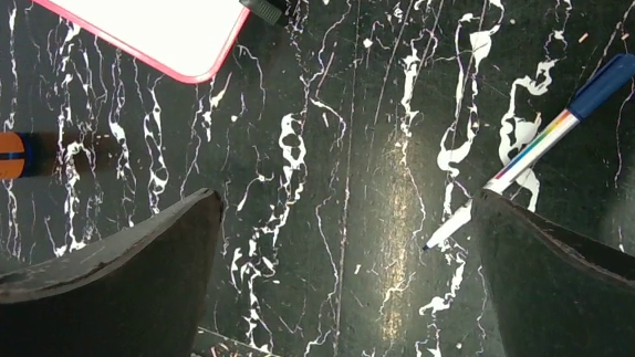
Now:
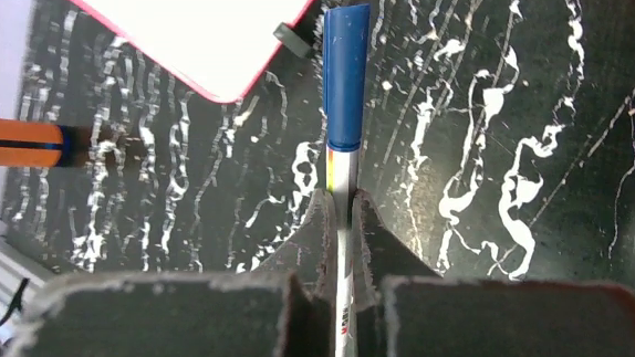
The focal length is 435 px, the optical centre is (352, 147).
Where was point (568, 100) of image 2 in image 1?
[558, 33]
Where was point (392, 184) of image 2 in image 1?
[385, 144]
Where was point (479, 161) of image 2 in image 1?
[473, 109]
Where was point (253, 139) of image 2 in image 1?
[233, 119]
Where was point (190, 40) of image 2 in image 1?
[151, 19]
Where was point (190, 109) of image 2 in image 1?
[160, 97]
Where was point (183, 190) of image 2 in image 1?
[164, 182]
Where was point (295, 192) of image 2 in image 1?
[286, 167]
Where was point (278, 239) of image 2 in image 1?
[273, 218]
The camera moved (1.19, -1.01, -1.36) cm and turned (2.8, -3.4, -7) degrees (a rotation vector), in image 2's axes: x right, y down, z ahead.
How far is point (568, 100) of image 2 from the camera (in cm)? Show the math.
In image 1: (558, 33)
Lens distortion: small
With the camera's turn undone = (558, 33) rotated by (-2.8, 3.4, 7) degrees = (600, 80)
Shift in x = 600 - 568 = 32 px
Pixels from centre = 600 - 352 = 248 px
Depth = (focal length × move right - pixels from centre × move ahead) / shift = (435 × 1.19 - 248 × (-1.36)) / 32 = (517.65 - (-337.28)) / 32 = 854.93 / 32 = 26.7 cm
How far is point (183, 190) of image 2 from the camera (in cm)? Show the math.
In image 1: (164, 182)
Lens distortion: small
With the camera's turn undone = (164, 182) rotated by (-2.8, 3.4, 7) degrees = (189, 181)
Shift in y = 181 - 190 = -9 px, too small to triangulate
Estimated depth ≈ 43.5 cm
